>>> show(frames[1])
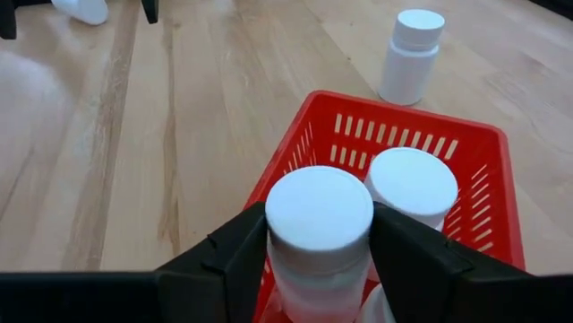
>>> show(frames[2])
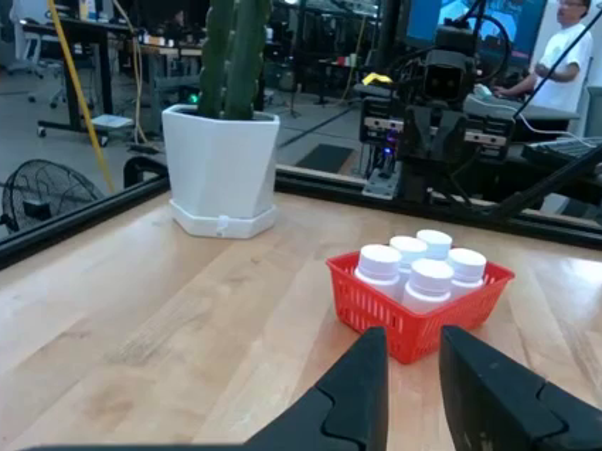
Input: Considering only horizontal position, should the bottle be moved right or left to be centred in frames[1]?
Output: left
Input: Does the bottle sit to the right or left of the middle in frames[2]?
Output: right
